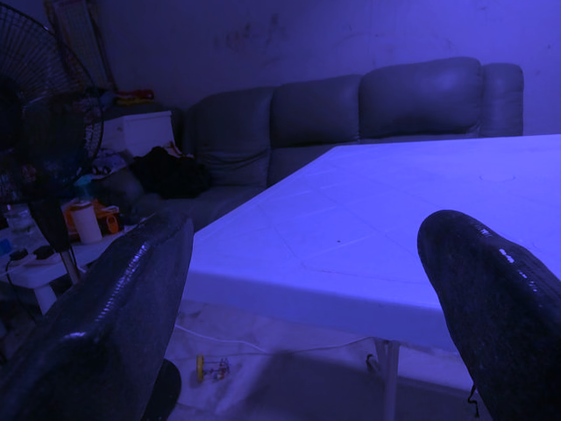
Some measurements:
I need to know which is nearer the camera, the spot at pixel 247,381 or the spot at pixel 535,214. The spot at pixel 535,214 is closest.
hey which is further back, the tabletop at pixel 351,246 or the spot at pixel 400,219 Farther: the spot at pixel 400,219
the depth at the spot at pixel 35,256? It's roughly 117.2cm from the lens.
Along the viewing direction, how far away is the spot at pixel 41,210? The spot at pixel 41,210 sits about 87.6cm away.
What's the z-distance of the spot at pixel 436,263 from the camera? Approximately 9.3cm.
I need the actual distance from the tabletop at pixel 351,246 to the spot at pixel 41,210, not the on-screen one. Roughly 83.0cm.
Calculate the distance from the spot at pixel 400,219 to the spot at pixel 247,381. Roughly 91.3cm.
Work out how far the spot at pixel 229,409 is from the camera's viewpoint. It's roughly 104.2cm from the lens.
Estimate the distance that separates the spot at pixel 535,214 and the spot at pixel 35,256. ~134.9cm
